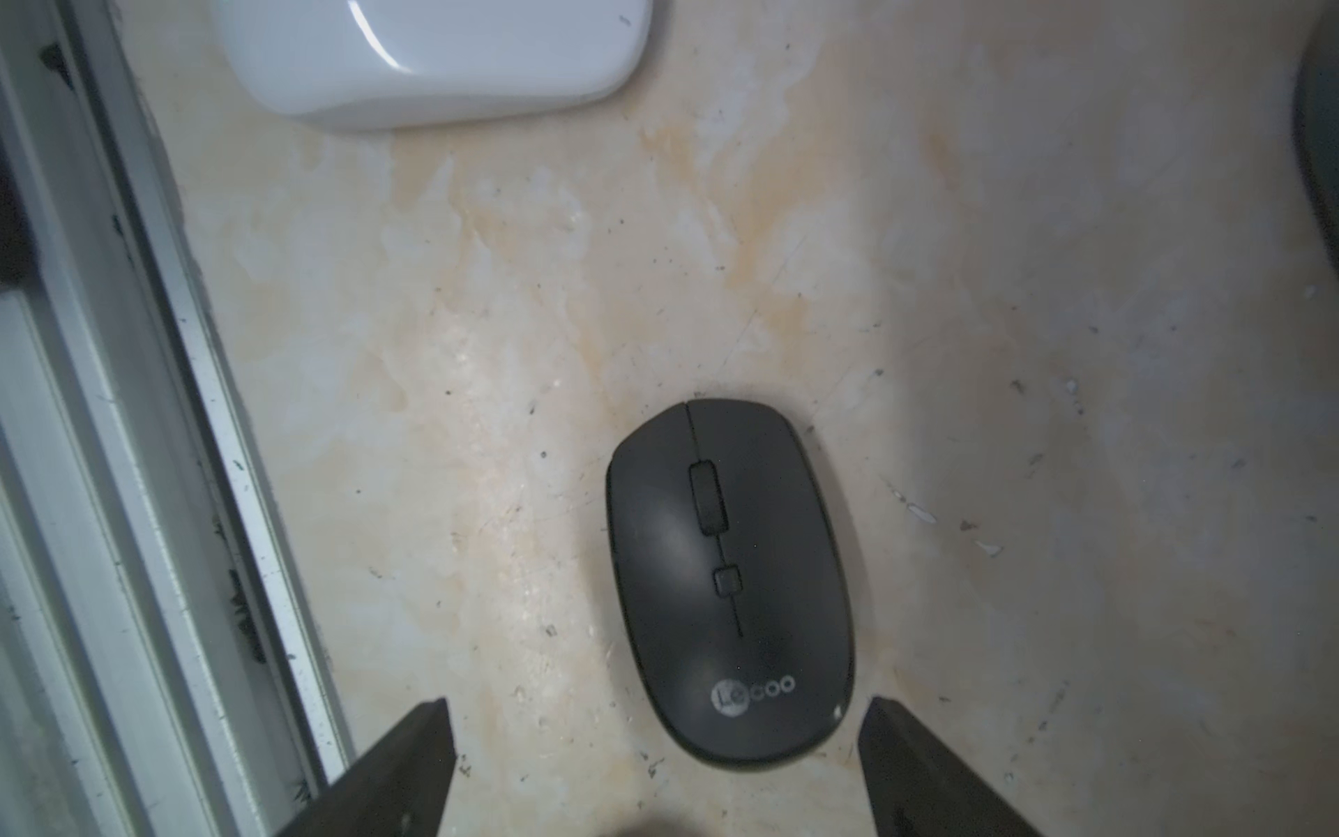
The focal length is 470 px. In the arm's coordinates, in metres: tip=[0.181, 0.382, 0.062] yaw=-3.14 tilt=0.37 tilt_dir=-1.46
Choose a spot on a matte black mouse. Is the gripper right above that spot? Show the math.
Matte black mouse: pixel (727, 568)
Where the gripper would land: (666, 651)
Error right in the picture: about 0.014 m
Error up in the picture: about 0.019 m
Picture right, in the arm's axes = (cos(yaw), sin(yaw)) = (cos(-3.14), sin(-3.14)) = (-1.000, -0.002)
Picture up, in the arm's axes = (-sin(yaw), cos(yaw)) = (0.002, -1.000)
Move = error right * picture right + error up * picture up = 0.014 * (-1.000, -0.002) + 0.019 * (0.002, -1.000) = (-0.014, -0.019) m
New position = tip + move = (0.181, 0.382) + (-0.014, -0.019) = (0.167, 0.363) m
Distance to move = sqrt((-0.014)^2 + (-0.019)^2) = 0.024 m
Lined up (within 0.02 m)? 0.024 >= 0.02, so no
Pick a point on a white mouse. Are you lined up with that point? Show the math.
White mouse: pixel (351, 65)
Where the gripper would land: (666, 651)
Error right in the picture: about -0.072 m
Error up in the picture: about 0.126 m
Picture right, in the arm's axes = (cos(yaw), sin(yaw)) = (cos(-3.14), sin(-3.14)) = (-1.000, -0.002)
Picture up, in the arm's axes = (-sin(yaw), cos(yaw)) = (0.002, -1.000)
Move = error right * picture right + error up * picture up = -0.072 * (-1.000, -0.002) + 0.126 * (0.002, -1.000) = (0.072, -0.126) m
New position = tip + move = (0.181, 0.382) + (0.072, -0.126) = (0.253, 0.256) m
Distance to move = sqrt(0.072^2 + (-0.126)^2) = 0.145 m
Lined up (within 0.02 m)? 0.145 >= 0.02, so no
